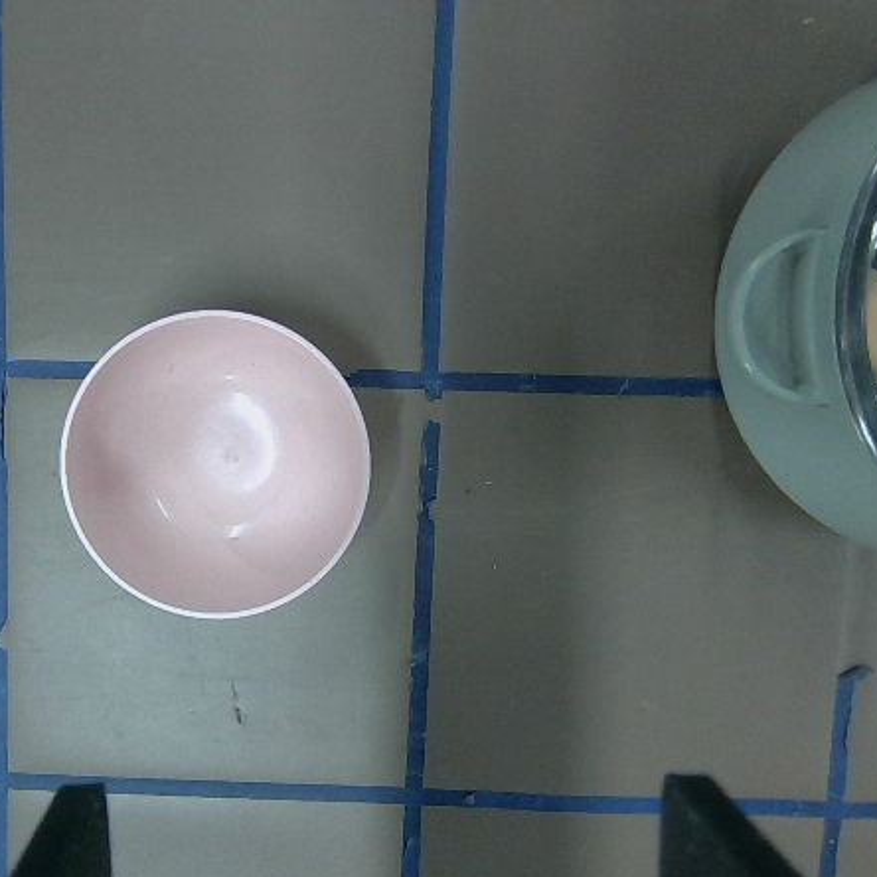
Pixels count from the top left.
Prompt: The pink bowl located at (216, 463) width? Reply in plain English.
Response: Measured across, the pink bowl located at (216, 463) comes to 150 millimetres.

Prompt: distance camera the pink bowl located at (216, 463)
Reply in plain English.
Response: From where the picture was taken, the pink bowl located at (216, 463) is about 501 millimetres away.

